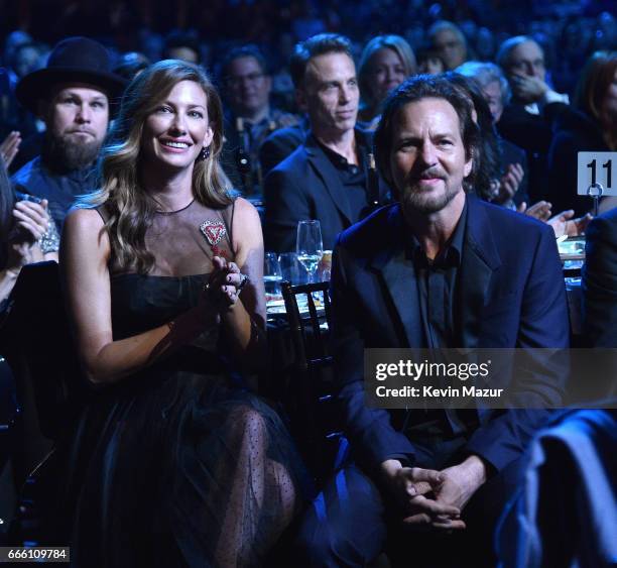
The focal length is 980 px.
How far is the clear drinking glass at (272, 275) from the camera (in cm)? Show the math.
Edges: (272, 252), (272, 298)
Physical size ≈ 19.7 cm
Size in pixels = 298 - 252 = 46 px
Distance = focal length × physical size / size in pixels = 980 × 19.7 / 46 = 419.7 cm
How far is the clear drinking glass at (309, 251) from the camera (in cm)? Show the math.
Edges: (309, 220), (309, 283)
Physical size ≈ 26.5 cm
Size in pixels = 283 - 220 = 63 px
Distance = focal length × physical size / size in pixels = 980 × 26.5 / 63 = 412.2 cm
